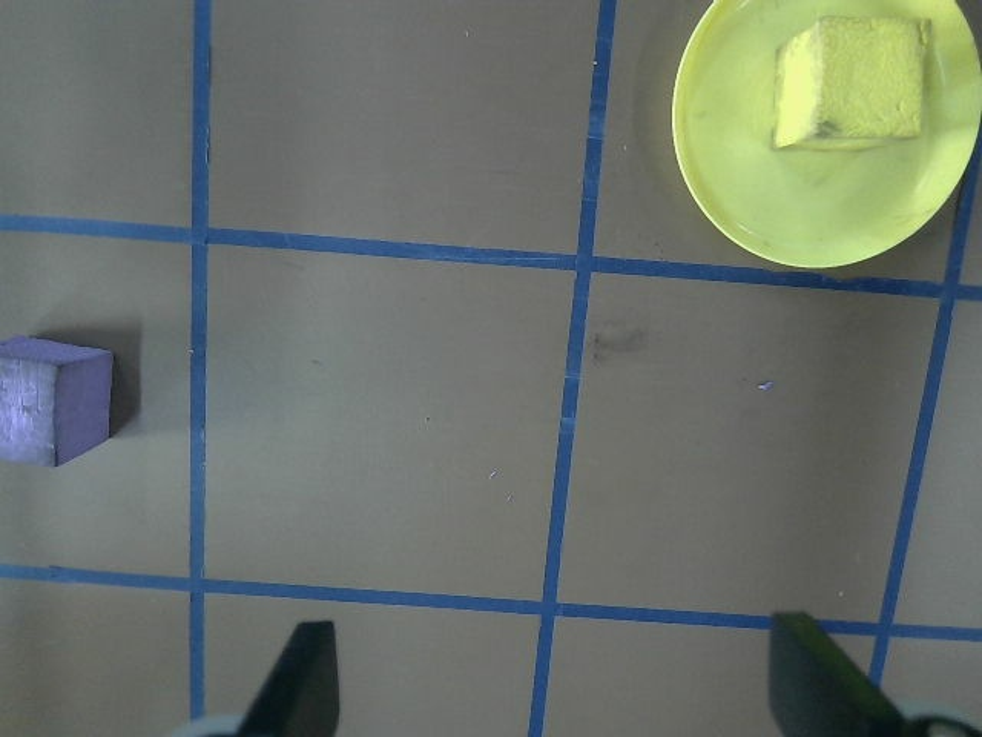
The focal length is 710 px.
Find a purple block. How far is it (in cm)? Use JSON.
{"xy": [56, 384], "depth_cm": 41.0}
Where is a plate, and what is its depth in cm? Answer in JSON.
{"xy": [803, 208], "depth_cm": 44.4}
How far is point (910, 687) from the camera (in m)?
0.513
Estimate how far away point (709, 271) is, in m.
0.455
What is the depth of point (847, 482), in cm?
48.3
